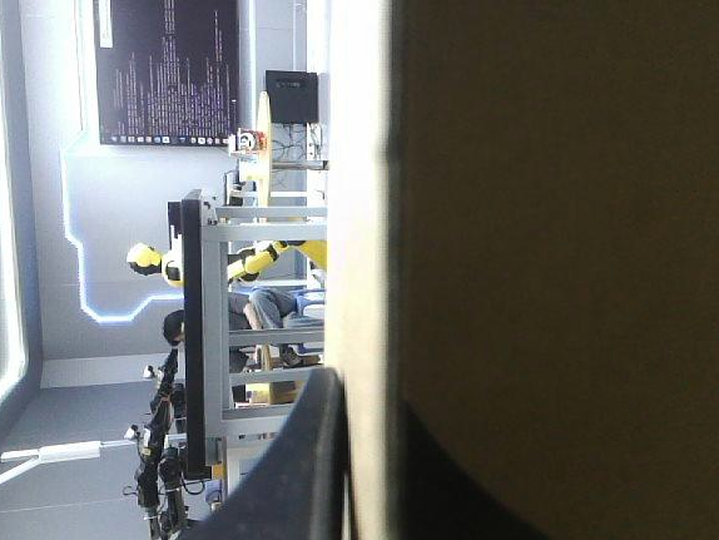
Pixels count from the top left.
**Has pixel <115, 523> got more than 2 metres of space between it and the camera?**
Yep

